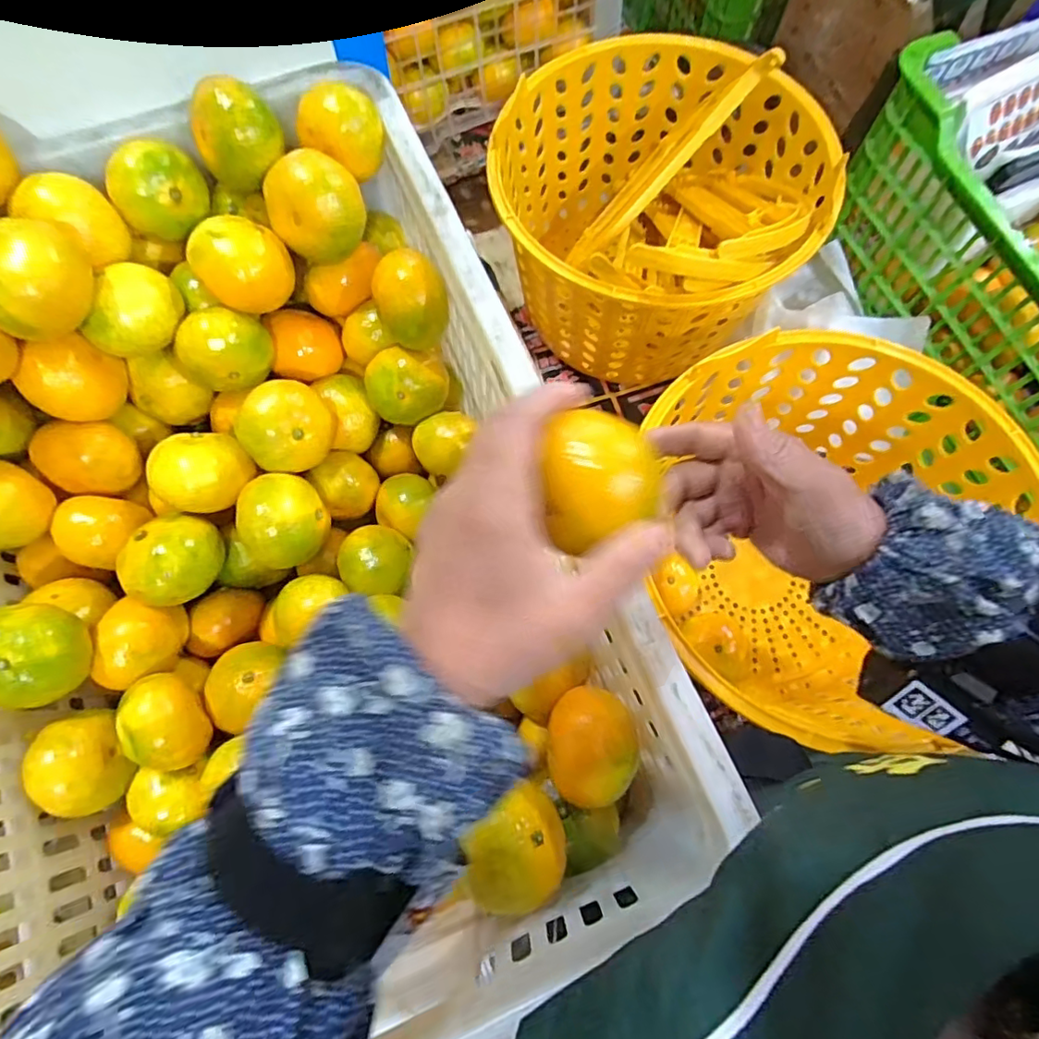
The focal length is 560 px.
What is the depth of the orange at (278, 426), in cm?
42.2
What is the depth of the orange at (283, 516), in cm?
41.1
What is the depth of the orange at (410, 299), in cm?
41.8
